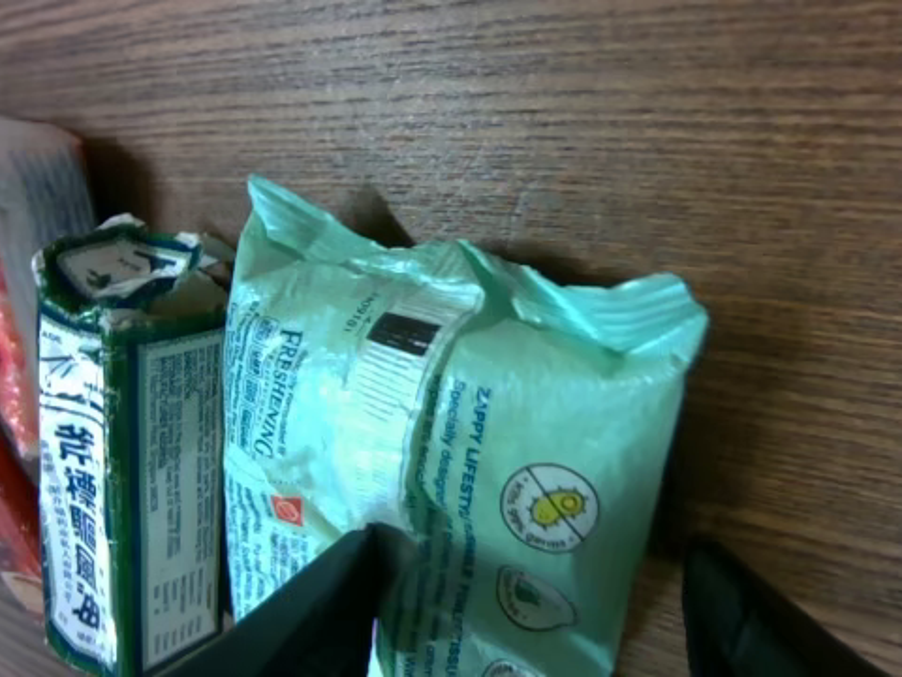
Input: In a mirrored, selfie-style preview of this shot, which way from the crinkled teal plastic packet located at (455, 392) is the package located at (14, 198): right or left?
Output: right
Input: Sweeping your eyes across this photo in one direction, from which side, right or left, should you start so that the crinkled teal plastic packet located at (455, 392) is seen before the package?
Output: right
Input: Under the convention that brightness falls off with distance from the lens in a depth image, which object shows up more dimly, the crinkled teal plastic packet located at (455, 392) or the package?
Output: the package
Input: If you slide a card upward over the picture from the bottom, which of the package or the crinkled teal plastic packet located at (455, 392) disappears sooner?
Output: the crinkled teal plastic packet
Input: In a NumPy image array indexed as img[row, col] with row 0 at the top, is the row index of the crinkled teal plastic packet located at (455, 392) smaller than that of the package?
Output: no
